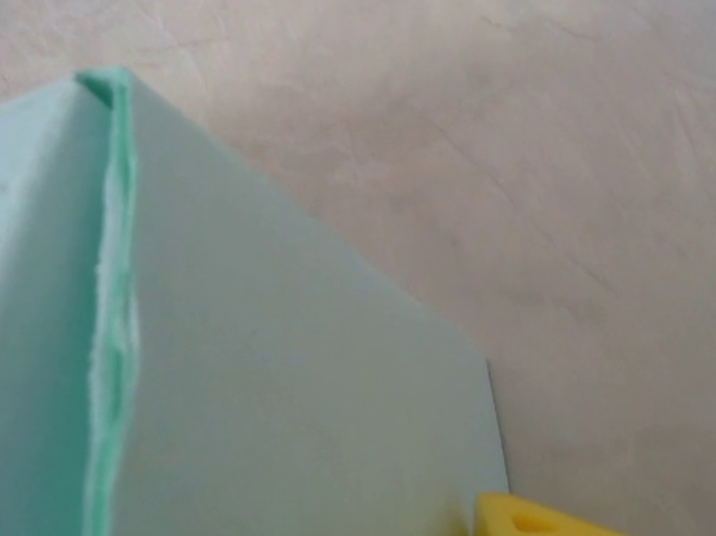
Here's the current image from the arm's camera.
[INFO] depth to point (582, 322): 5 in.
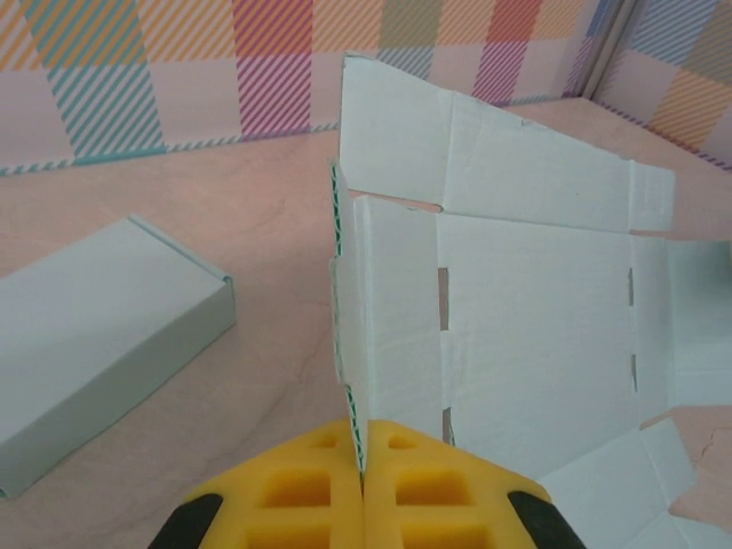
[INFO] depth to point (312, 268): 14 in.
